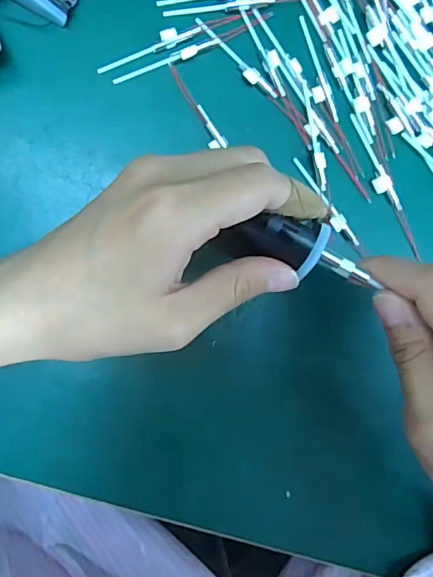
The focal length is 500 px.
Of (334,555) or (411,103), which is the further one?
(334,555)

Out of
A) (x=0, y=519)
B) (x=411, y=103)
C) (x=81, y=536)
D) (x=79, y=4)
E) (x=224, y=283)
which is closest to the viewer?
(x=224, y=283)

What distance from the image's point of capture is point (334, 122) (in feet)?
0.91

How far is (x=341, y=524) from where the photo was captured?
0.31 meters

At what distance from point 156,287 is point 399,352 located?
100 mm

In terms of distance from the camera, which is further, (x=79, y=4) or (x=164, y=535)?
(x=164, y=535)

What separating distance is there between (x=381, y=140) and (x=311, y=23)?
0.247 feet

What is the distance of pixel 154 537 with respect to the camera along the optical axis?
316 mm

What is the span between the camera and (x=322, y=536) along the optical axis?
0.31m

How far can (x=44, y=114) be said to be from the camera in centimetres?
25.5

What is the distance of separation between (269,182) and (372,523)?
0.23 metres

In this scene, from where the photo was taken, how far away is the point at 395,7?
274 mm

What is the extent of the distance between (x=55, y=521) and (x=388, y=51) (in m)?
0.37

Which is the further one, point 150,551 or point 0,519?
point 0,519

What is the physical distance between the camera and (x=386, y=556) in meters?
0.31

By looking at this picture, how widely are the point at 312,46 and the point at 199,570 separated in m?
0.30

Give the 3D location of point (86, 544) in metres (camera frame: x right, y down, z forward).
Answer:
(-0.088, 0.171, 0.337)

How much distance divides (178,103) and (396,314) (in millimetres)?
156

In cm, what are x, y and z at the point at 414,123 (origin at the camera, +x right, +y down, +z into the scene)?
(11.0, -9.3, 28.1)

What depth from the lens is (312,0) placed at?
26.7 cm

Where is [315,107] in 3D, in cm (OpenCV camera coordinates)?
(5.4, -10.1, 27.3)

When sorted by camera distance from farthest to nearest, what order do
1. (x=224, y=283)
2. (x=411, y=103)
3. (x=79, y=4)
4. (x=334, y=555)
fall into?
1. (x=334, y=555)
2. (x=411, y=103)
3. (x=79, y=4)
4. (x=224, y=283)

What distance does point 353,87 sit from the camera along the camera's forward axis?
27.6 cm
